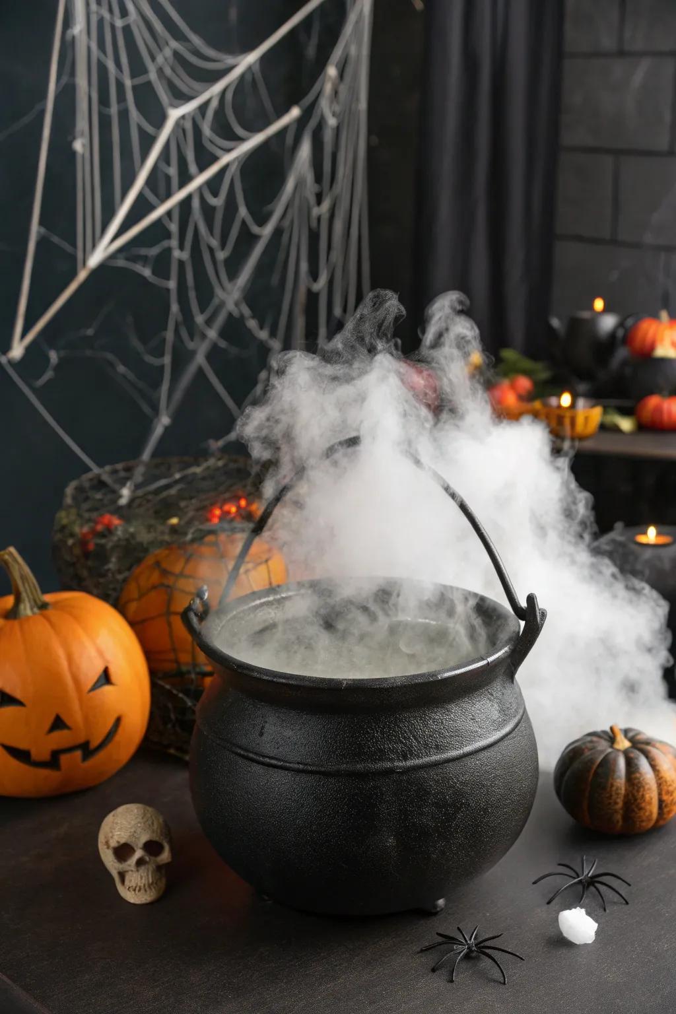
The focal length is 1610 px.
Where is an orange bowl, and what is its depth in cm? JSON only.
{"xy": [570, 419], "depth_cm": 215.2}
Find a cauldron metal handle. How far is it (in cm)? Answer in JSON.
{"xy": [521, 611], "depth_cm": 109.6}
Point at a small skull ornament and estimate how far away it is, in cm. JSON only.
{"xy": [136, 851], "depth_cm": 113.3}
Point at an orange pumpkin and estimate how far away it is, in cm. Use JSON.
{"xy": [181, 585], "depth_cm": 135.1}
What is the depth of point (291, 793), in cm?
104.1
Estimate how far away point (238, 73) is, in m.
2.35
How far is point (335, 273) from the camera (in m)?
2.67
